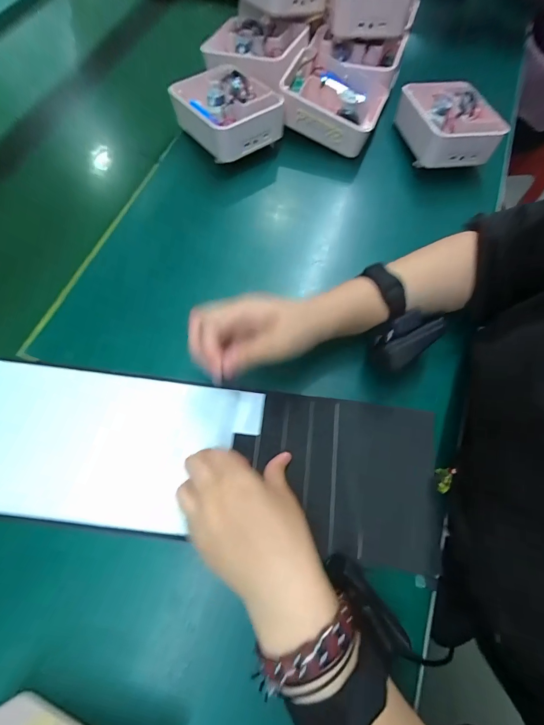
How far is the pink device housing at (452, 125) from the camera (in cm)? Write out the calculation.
Endpoints: (394, 125), (509, 125)
Physical span ≈ 15.3 cm
Span in the image = 509 - 394 = 115 px
Focal length ≈ 320 px
Distance = focal length × physical span / span in the image = 320 × 15.3 / 115 = 42.6 cm
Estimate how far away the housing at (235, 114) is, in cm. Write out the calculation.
Endpoints: (183, 130), (279, 93)
Physical span ≈ 13.3 cm
Span in the image = √((279 - 183)² + (130 - 93)²) = 103 px
Distance = focal length × physical span / span in the image = 320 × 13.3 / 103 = 41.3 cm
